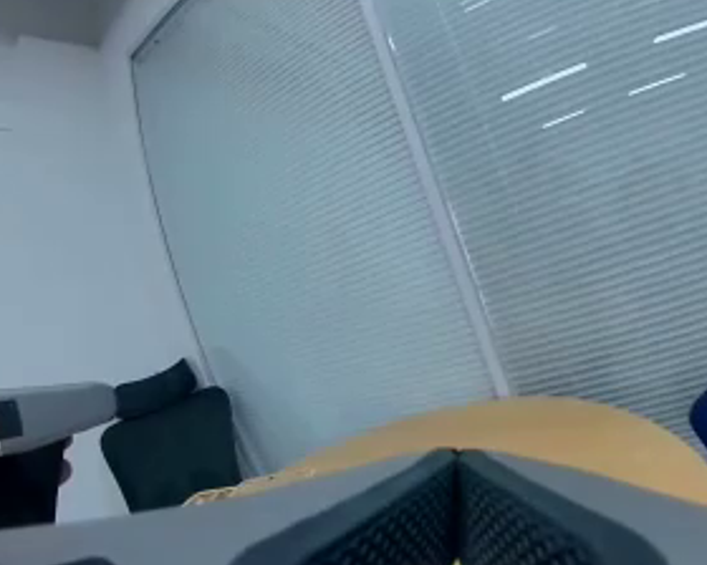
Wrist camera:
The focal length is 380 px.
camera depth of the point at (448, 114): 31 inches
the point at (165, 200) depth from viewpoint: 55 inches
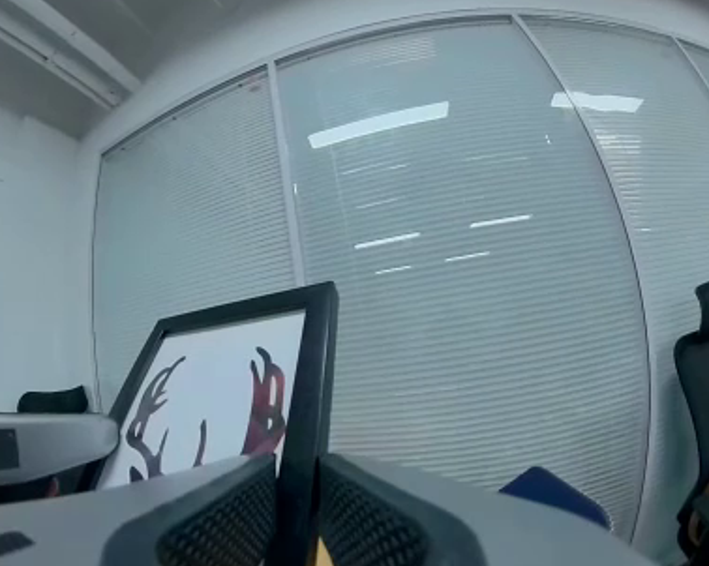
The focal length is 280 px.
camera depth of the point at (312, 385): 5 inches
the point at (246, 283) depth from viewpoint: 34 inches
